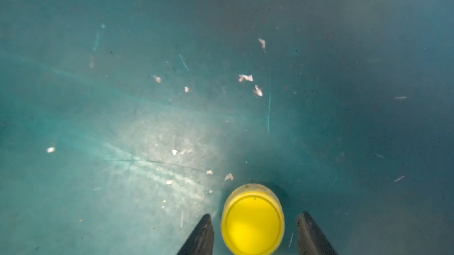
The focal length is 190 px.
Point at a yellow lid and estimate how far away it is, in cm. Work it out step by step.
Pixel: (252, 222)
Edges: (221, 222), (284, 222)
Size in pixels = 284 - 221 = 63 px
Actual size: about 3.2 cm
Distance = focal length * actual size / size in pixels = 190 * 3.2 / 63 = 9.7 cm
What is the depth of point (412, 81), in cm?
11.2
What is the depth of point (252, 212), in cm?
9.5
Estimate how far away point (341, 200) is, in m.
0.109
